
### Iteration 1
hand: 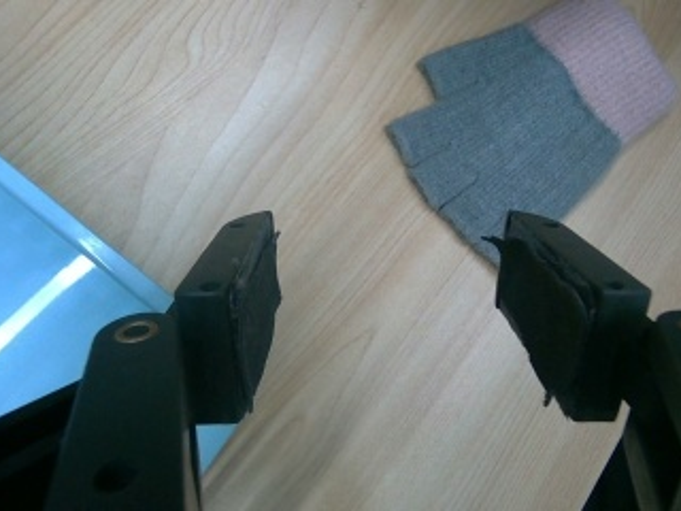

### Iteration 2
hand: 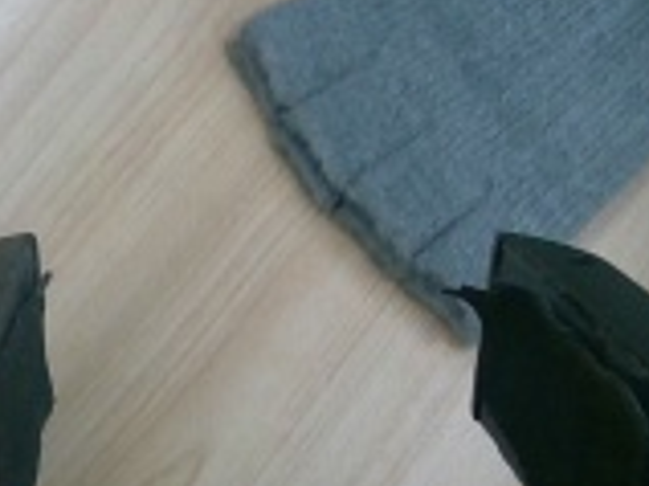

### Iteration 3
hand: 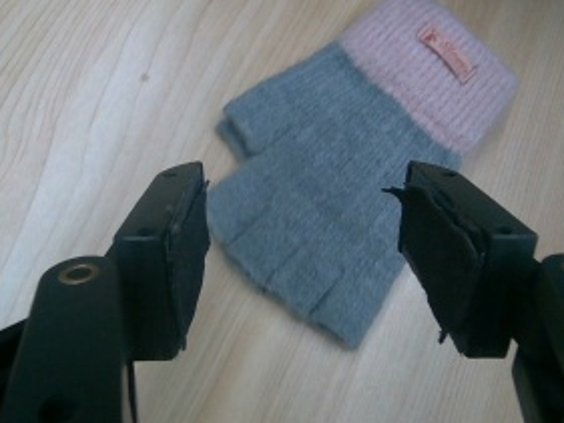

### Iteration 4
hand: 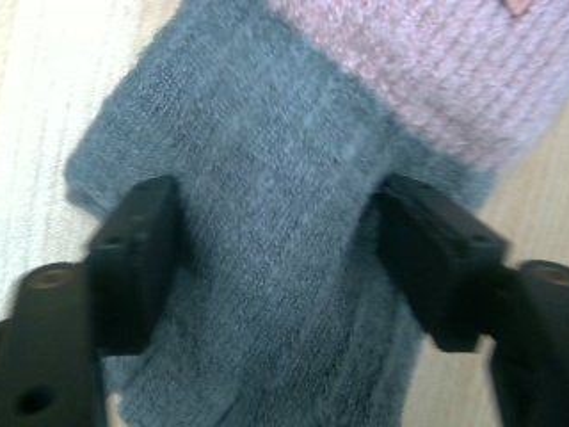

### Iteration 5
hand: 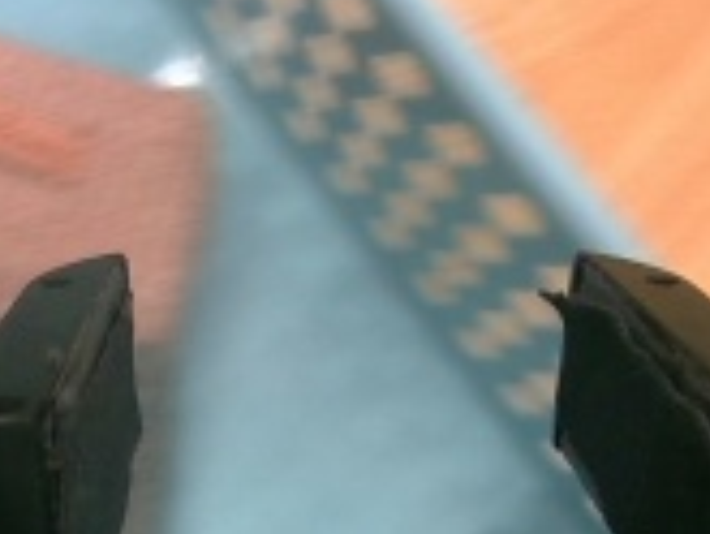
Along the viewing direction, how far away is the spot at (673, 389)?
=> It's 9 cm away.
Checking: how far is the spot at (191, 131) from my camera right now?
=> The camera is 19 cm from the spot at (191, 131).
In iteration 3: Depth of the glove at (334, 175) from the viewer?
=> Roughly 21 cm.
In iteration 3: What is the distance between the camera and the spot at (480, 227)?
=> The spot at (480, 227) sits about 8 cm away.
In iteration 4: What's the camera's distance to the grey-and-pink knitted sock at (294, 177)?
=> Estimated at 9 cm.
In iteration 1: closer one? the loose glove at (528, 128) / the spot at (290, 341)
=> the spot at (290, 341)
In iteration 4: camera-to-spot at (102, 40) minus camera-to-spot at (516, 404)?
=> Around 4 cm, I think.
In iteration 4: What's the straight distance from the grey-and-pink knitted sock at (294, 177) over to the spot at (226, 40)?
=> approx 4 cm
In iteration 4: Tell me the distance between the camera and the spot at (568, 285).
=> The depth is 7 cm.
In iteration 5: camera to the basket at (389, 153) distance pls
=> Close to 18 cm.
